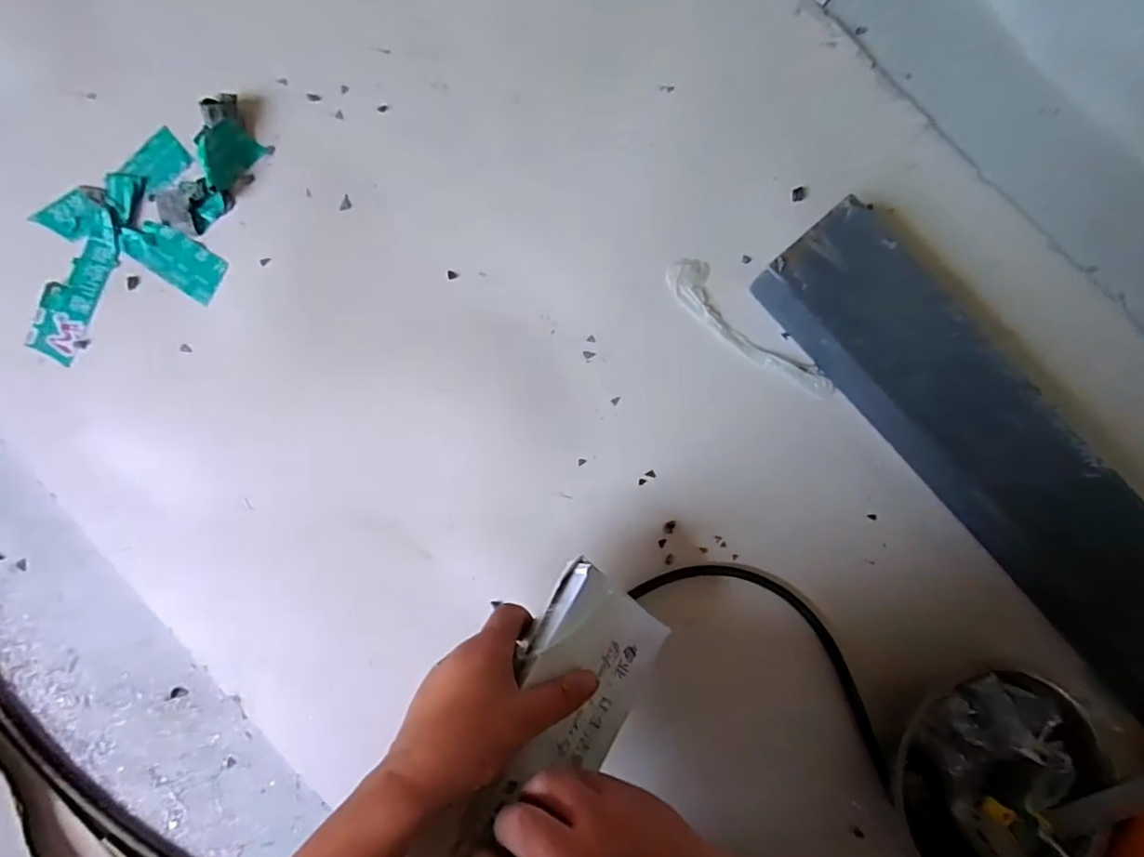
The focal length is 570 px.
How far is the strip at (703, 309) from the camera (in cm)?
52.5
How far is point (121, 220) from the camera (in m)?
0.46
